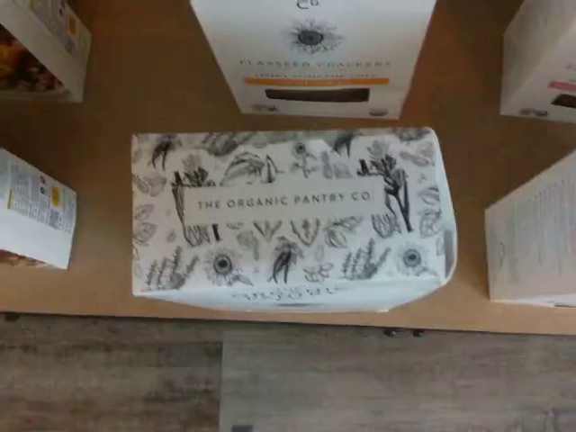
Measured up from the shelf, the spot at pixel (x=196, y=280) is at 18.4 cm.
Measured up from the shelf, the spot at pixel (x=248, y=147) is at 18.9 cm.
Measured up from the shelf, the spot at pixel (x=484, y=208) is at 0.0 cm.
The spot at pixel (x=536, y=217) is 9.6 cm above the shelf.
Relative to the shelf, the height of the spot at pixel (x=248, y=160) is 18.9 cm.
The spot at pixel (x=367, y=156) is 19.3 cm above the shelf.
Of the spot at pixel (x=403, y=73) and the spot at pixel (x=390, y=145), the spot at pixel (x=390, y=145) is higher.
